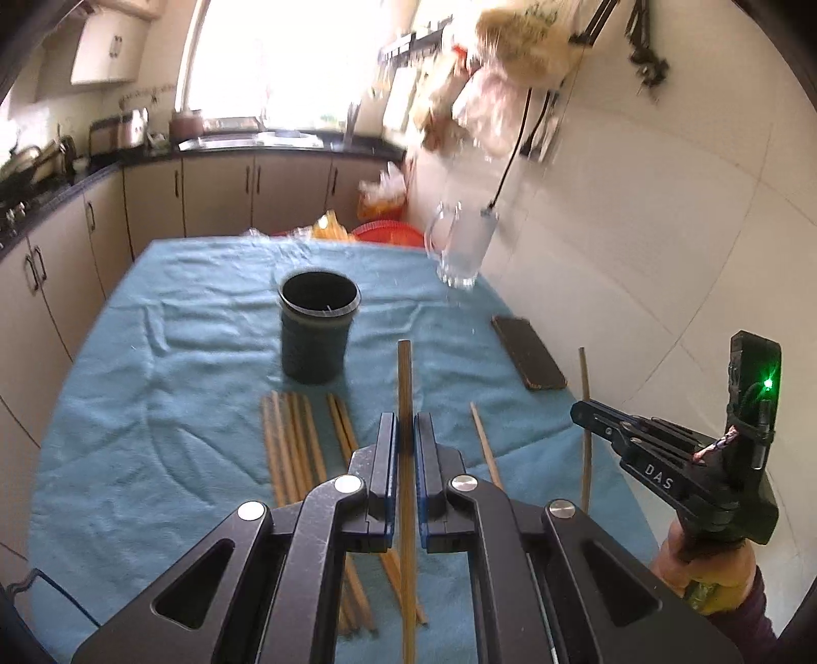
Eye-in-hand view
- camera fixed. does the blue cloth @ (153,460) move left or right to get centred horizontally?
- Right.
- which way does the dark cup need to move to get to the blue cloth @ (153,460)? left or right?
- Left.
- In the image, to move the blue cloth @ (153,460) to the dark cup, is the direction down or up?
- Up.
